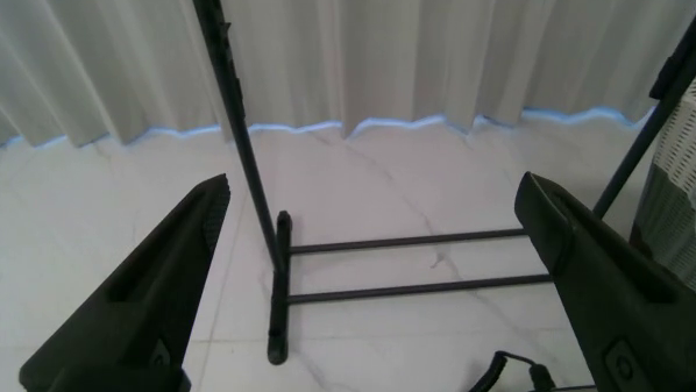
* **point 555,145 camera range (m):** 1.276
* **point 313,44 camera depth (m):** 1.198
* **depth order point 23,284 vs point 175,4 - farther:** point 175,4
